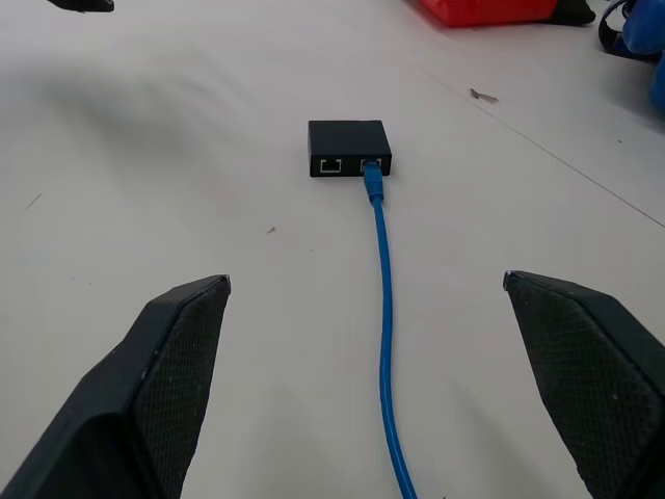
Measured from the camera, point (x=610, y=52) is 456 millimetres away.
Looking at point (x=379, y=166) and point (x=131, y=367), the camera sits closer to point (x=131, y=367).
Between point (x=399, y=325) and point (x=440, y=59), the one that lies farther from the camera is point (x=440, y=59).
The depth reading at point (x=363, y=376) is 172 millimetres.
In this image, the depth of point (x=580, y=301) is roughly 75 millimetres.
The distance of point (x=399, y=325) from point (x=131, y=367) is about 144 millimetres.
